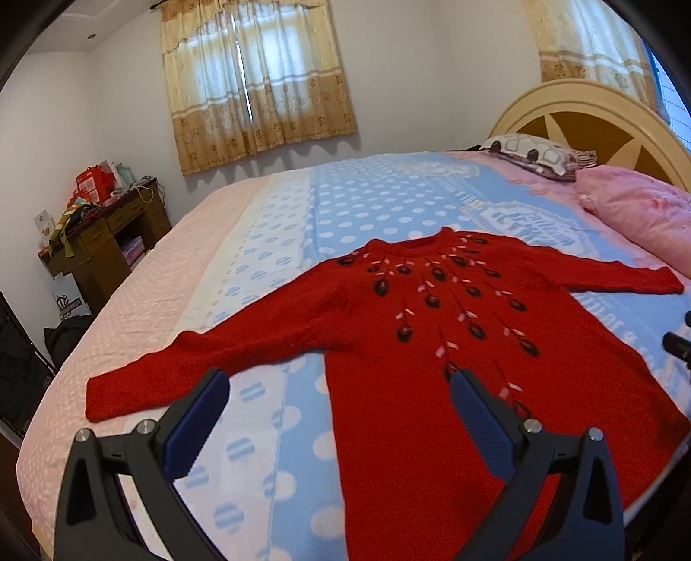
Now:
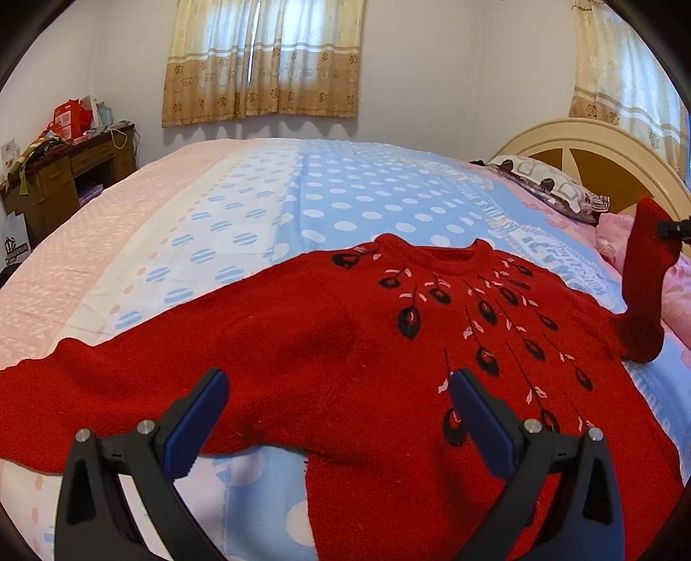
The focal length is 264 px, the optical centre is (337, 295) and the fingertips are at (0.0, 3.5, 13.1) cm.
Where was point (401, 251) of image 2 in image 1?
[382, 249]
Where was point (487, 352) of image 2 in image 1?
[433, 297]
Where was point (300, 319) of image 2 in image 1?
[319, 296]
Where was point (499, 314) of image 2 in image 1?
[448, 274]
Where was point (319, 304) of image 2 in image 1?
[329, 287]
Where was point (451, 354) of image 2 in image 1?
[406, 301]
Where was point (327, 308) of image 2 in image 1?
[334, 288]
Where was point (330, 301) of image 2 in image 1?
[335, 284]
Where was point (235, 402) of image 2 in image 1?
[289, 337]
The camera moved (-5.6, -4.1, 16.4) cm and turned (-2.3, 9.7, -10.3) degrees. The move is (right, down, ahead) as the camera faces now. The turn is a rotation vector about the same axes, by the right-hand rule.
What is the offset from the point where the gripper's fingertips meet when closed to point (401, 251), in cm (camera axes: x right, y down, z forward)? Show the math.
In image 1: (382, 249)
Lens distortion: small
With the camera's turn undone = (382, 249) rotated by (2.3, -9.7, 10.3) degrees = (346, 244)
Disparity in x = 346 - 401 = -55 px
Pixels from centre = 346 - 337 = 9 px
Depth = (focal length * move right - pixels from centre * move ahead) / disparity = (264 * (-5.6) - 9 * 16.4) / (-55) = (-1478.4 - 147.6) / (-55) = -1626 / (-55) = 29.6 cm
Right of the camera ≈ 7.5 cm
Down from the camera ≈ -5.0 cm
Offset = (right, down, depth) - fingertips = (7.5, -5.0, 29.6) - (0.0, 3.5, 13.1) = (7.5, -8.5, 16.5) cm
Between the fingers? no
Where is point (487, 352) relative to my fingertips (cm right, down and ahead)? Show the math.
In image 1: (433, 297)
Lens distortion: too large to triangulate
Depth ≈ 19.0 cm
Right of the camera ≈ 12.4 cm
Down from the camera ≈ 4.7 cm
Offset = (right, down, depth) - fingertips = (12.4, 4.7, 19.0) - (0.0, 3.5, 13.1) = (12.4, 1.2, 5.9) cm
Between the fingers? no
